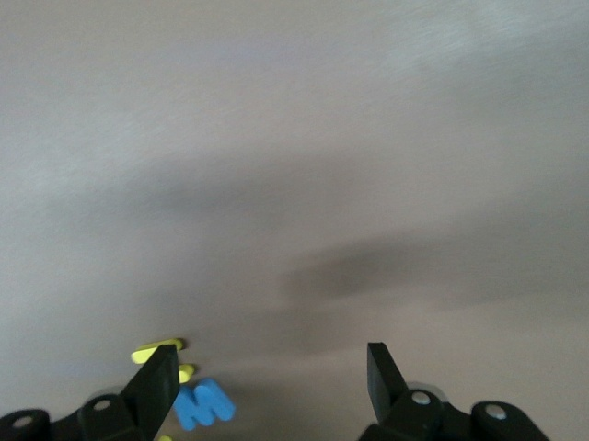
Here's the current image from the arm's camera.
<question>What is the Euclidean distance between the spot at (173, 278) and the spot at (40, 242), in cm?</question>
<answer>The direct distance between the spot at (173, 278) and the spot at (40, 242) works out to 9 centimeters.</answer>
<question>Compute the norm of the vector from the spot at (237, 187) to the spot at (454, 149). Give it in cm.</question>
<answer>The actual distance between the spot at (237, 187) and the spot at (454, 149) is close to 11 centimeters.</answer>
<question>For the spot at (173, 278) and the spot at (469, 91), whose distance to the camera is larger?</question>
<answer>Comparing the spot at (173, 278) with the spot at (469, 91), the object at greater depth is the spot at (173, 278).</answer>
